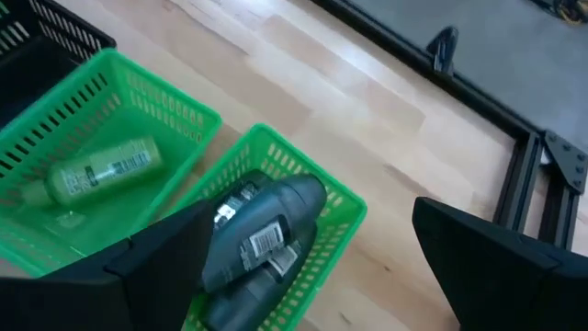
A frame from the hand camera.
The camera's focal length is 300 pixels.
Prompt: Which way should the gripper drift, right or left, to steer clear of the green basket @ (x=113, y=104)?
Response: right

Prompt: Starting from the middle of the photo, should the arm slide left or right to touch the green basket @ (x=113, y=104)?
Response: left

